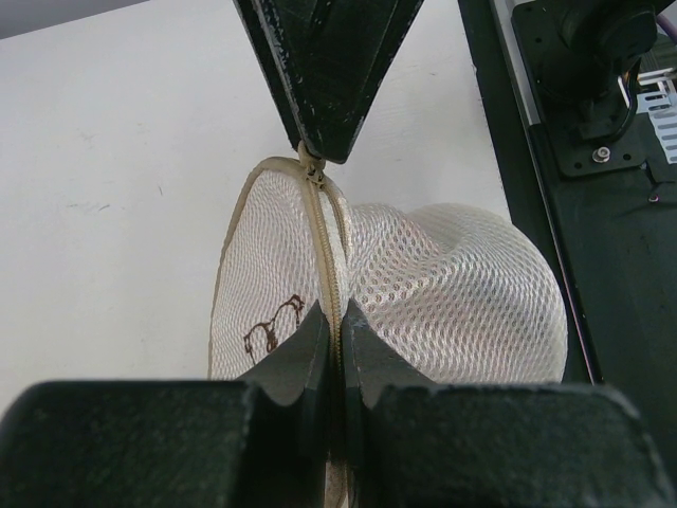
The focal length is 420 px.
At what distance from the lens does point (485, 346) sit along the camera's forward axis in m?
0.19

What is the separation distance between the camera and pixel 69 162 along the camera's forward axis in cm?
47.4

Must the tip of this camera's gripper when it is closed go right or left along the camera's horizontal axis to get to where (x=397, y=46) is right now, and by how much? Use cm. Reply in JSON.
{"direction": "right", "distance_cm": 1.8}

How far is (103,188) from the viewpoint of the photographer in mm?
454

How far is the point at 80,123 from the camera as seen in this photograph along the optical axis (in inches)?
19.23

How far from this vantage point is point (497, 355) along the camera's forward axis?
0.19 metres

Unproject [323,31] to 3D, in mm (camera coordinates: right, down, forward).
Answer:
(-5, -65, 117)

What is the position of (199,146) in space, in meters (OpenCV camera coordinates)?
(-0.153, -0.123, 0.447)

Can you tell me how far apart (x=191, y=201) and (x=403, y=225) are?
11.99 inches

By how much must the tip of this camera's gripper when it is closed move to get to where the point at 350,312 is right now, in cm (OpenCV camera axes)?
(0.5, -0.1, -2.3)

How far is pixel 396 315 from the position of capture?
16.7 centimetres

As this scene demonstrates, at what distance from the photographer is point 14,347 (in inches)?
16.33

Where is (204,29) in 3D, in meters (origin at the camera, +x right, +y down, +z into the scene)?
(-0.165, -0.280, 0.497)

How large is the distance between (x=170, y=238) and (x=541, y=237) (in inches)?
13.85

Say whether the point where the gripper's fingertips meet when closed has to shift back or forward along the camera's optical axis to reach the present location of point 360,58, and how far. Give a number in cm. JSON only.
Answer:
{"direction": "back", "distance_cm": 2.8}

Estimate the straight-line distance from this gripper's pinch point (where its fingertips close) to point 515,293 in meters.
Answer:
0.10

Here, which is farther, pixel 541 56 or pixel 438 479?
pixel 541 56

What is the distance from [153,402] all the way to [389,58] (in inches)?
4.71

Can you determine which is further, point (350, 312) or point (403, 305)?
point (403, 305)

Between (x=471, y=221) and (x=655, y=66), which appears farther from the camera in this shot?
(x=655, y=66)

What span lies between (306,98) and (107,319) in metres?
0.37

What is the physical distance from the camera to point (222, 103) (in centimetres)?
45.8

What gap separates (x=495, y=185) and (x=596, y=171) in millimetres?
84

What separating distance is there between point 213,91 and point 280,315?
376mm

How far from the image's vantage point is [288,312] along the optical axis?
0.577ft

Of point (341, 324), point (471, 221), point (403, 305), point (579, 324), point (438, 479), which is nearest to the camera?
point (438, 479)

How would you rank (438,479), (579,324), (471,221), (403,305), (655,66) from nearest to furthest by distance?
1. (438,479)
2. (403,305)
3. (471,221)
4. (579,324)
5. (655,66)
